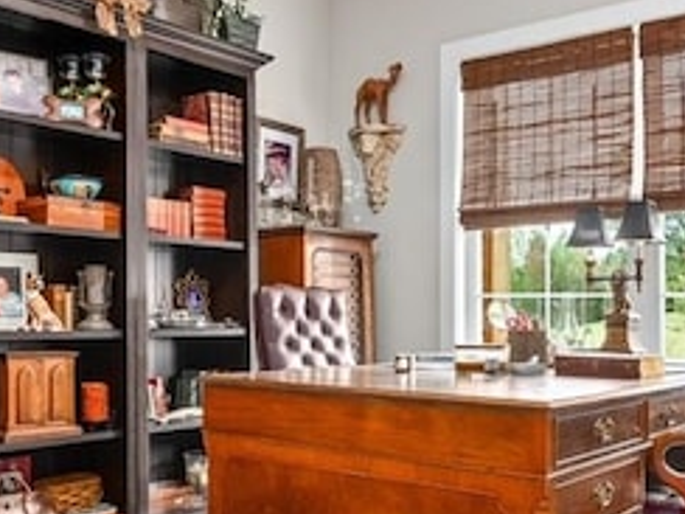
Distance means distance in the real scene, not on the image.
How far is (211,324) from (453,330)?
136cm

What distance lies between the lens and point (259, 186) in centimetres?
490

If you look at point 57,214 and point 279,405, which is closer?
point 279,405

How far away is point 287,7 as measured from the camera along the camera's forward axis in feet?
17.3

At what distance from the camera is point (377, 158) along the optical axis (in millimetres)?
5081

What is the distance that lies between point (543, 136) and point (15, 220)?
257cm

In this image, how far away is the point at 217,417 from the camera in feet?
8.20

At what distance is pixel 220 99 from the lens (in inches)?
169

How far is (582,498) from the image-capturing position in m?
1.93

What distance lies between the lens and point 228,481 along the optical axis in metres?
2.47

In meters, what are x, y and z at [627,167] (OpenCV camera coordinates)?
(1.39, -0.43, 4.14)

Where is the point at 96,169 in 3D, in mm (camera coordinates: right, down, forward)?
(-1097, -382, 3990)

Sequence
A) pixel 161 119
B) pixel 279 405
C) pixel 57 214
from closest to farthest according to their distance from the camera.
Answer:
1. pixel 279 405
2. pixel 57 214
3. pixel 161 119

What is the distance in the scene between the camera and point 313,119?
5371mm

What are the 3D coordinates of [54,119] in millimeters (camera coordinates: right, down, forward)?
(-1159, -549, 3621)

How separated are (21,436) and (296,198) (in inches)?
87.2

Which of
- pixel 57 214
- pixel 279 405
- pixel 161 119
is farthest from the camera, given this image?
pixel 161 119

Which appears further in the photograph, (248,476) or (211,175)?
(211,175)

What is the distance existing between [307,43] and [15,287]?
2.48 metres

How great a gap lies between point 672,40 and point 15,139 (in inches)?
118

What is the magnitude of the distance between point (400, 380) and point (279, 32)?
3307mm

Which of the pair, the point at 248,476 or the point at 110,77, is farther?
the point at 110,77

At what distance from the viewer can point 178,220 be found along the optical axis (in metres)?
4.14
